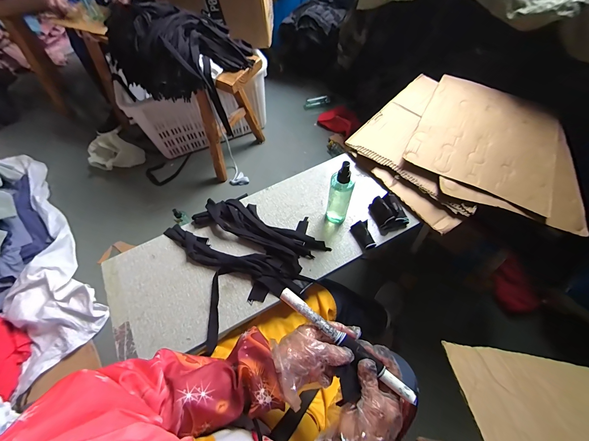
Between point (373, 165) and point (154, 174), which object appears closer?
point (373, 165)

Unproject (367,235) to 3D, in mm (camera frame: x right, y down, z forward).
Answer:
(169, 35, 619)

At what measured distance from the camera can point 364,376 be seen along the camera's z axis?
1.179 ft

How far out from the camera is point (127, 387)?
1.007ft

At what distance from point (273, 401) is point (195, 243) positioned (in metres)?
0.401

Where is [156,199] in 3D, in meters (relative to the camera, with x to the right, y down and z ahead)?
(-0.719, -0.109, 1.387)

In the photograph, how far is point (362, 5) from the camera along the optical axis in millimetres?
1229

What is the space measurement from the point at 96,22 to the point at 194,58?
2.321 ft

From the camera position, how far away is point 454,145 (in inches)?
28.54

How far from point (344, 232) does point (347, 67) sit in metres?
1.165

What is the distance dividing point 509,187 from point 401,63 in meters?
0.824

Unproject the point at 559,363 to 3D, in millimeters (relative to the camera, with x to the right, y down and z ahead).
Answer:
(426, 229, 426)

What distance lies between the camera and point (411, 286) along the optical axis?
1112mm

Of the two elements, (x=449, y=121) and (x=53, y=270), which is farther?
(x=53, y=270)

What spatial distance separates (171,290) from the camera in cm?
59.0

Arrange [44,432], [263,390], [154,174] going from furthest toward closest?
[154,174]
[263,390]
[44,432]

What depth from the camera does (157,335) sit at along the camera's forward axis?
1.784 feet

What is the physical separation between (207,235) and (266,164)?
0.806 m

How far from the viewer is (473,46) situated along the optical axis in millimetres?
935

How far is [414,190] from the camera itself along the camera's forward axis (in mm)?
692

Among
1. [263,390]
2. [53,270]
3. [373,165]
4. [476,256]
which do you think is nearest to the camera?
[263,390]

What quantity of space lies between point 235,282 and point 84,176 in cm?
138.1

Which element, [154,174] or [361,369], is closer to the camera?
[361,369]
